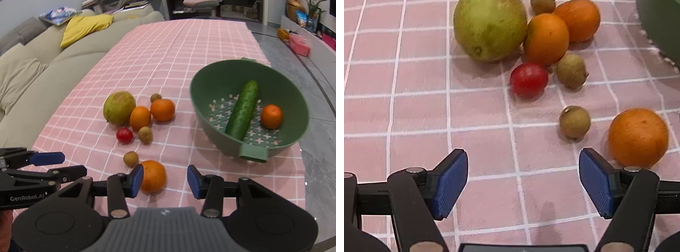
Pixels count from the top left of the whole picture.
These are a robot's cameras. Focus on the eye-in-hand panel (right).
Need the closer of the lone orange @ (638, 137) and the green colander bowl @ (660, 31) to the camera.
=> The lone orange
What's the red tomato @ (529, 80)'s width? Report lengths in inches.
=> 1.1 in
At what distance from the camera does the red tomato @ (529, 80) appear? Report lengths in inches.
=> 10.0 in
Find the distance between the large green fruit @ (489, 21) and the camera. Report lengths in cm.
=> 24.2 cm
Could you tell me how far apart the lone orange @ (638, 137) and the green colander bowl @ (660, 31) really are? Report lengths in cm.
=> 12.0 cm
